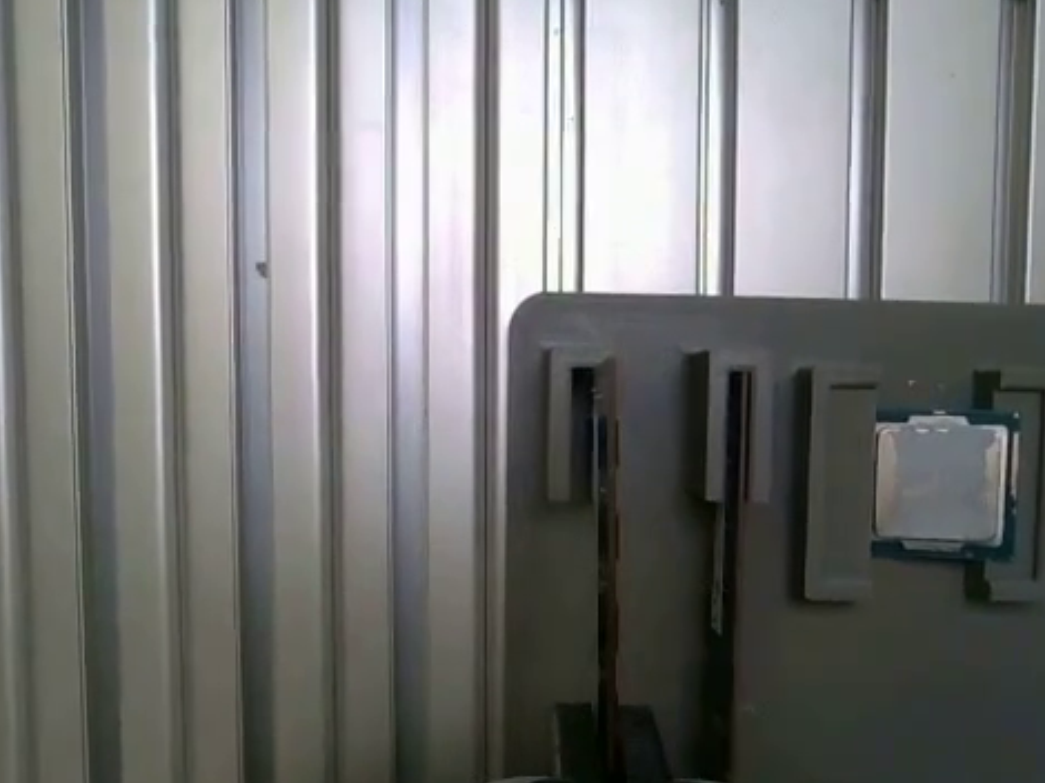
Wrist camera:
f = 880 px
**Question:** Tell me how far into the scene the grey parts holder near <946, 695> sits, measured from the camera. Give it in millimeters.
**Answer:** 227 mm

**Question:** What's the square processor chip's width (millimeters)?
**Answer:** 33 mm

**Question:** What's the length of the vector from the square processor chip near <946, 468> to the grey parts holder near <946, 695> (millimeters)?
**Answer:** 61 mm

